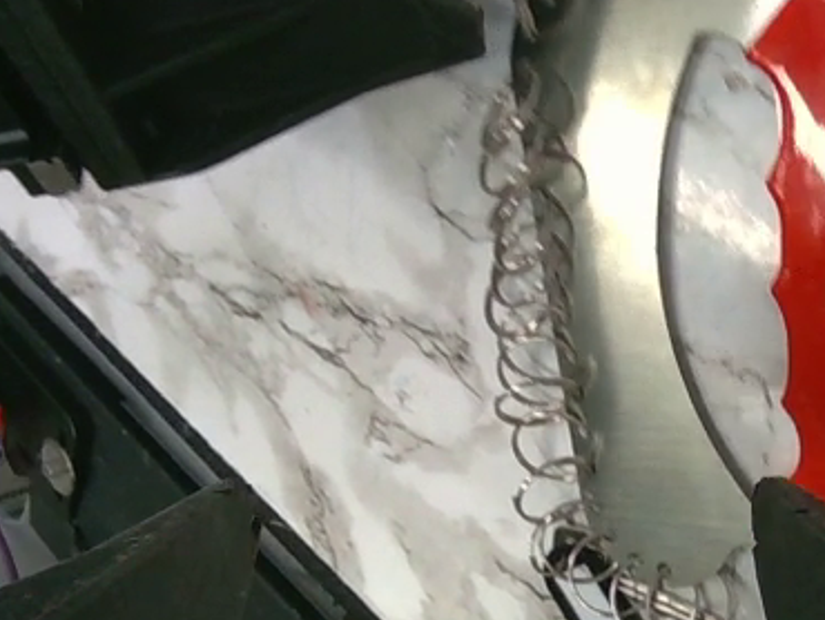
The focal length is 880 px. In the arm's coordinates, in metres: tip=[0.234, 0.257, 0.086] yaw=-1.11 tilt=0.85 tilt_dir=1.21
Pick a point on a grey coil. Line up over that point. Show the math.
Grey coil: pixel (531, 175)
Where the gripper would land: (704, 391)
Offset right in the picture ≈ -0.049 m
Offset up in the picture ≈ 0.049 m
Picture right, in the arm's axes = (cos(yaw), sin(yaw)) = (cos(-1.11), sin(-1.11)) = (0.445, -0.896)
Picture up, in the arm's axes = (-sin(yaw), cos(yaw)) = (0.896, 0.445)
Move = offset right × picture right + offset up × picture up = -0.049 × (0.445, -0.896) + 0.049 × (0.896, 0.445) = (0.022, 0.066) m
Target = tip + move = (0.234, 0.257) + (0.022, 0.066) = (0.256, 0.323) m
Distance to move = √(0.022² + 0.066²) = 0.070 m
Lined up already (within 0.02 m)? 0.070 ≥ 0.02, so no
